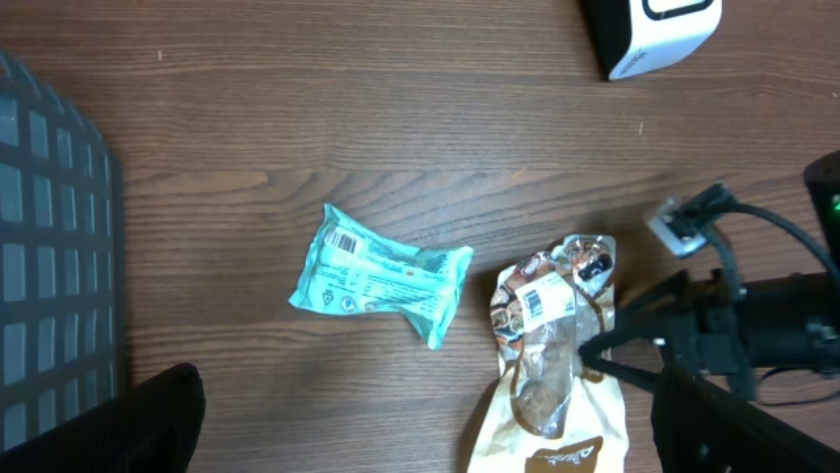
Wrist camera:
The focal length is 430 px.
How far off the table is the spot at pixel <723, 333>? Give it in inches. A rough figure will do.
5 inches
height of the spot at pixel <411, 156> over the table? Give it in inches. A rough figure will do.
0 inches
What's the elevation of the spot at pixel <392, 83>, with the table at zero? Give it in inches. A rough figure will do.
0 inches
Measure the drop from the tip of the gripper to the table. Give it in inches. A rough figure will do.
10 inches
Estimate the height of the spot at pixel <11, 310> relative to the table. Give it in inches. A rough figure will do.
5 inches
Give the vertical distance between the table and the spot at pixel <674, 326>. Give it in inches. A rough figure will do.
5 inches
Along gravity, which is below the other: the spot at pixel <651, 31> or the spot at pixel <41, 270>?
The spot at pixel <651, 31>
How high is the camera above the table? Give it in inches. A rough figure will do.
14 inches
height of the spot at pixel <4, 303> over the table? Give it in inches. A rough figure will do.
5 inches
